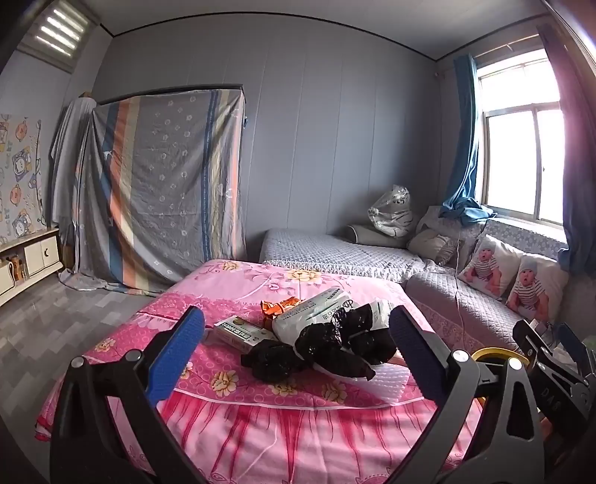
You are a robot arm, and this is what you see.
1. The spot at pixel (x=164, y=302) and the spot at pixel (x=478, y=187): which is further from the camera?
The spot at pixel (x=478, y=187) sits farther back.
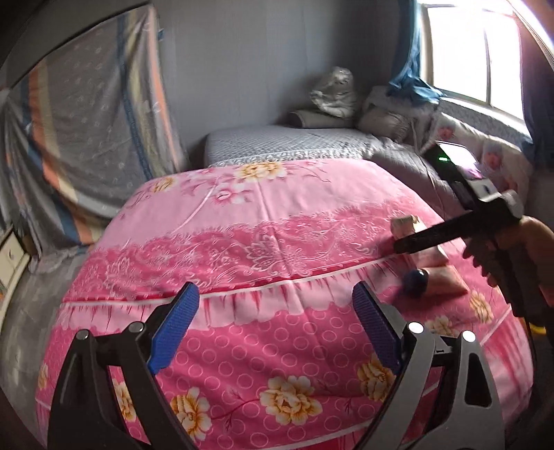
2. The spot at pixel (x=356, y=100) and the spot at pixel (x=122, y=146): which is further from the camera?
The spot at pixel (x=356, y=100) sits farther back.
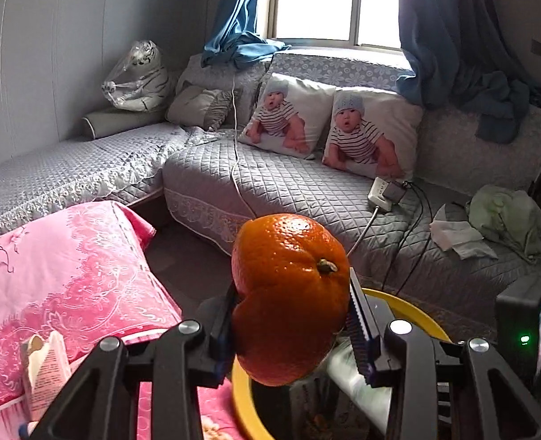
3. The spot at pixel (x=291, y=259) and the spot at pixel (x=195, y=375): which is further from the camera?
The spot at pixel (x=291, y=259) sits farther back.
